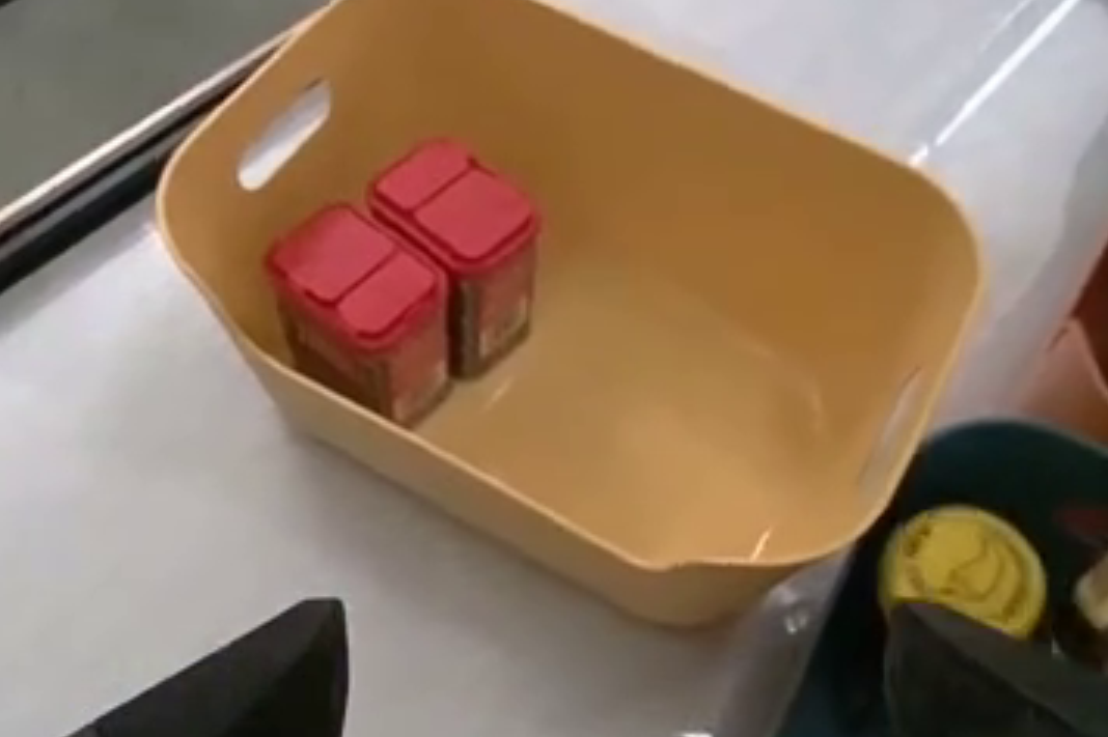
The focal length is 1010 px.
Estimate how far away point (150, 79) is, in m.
1.67
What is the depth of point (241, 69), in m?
0.54
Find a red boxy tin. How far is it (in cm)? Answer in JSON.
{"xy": [449, 203], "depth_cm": 41.4}
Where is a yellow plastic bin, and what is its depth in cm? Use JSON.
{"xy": [676, 449], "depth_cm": 45.9}
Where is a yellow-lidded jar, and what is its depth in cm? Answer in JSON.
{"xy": [960, 561], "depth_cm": 32.9}
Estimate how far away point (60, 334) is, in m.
0.47
